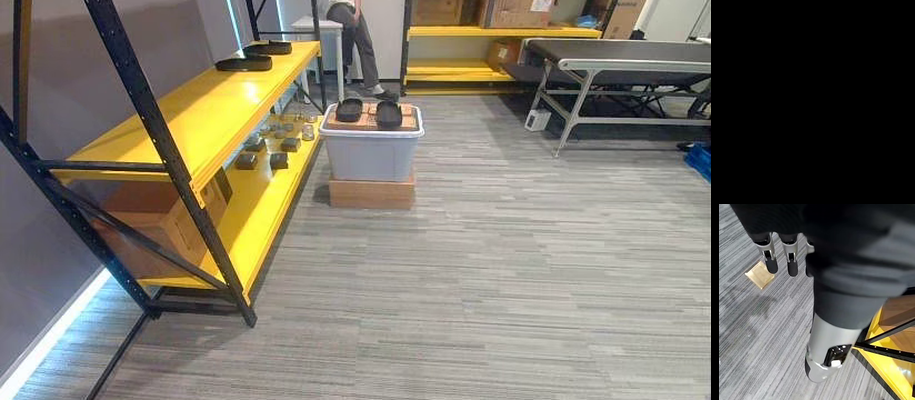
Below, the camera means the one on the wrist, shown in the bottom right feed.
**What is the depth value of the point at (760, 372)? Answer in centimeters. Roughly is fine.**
around 56 cm

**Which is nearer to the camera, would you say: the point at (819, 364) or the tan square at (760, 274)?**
the point at (819, 364)

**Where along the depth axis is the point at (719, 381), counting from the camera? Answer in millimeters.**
around 474 mm

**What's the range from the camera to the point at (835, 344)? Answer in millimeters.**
around 93 mm

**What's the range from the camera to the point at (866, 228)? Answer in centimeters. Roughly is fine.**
around 5 cm

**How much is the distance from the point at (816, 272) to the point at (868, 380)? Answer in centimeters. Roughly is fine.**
around 117 cm

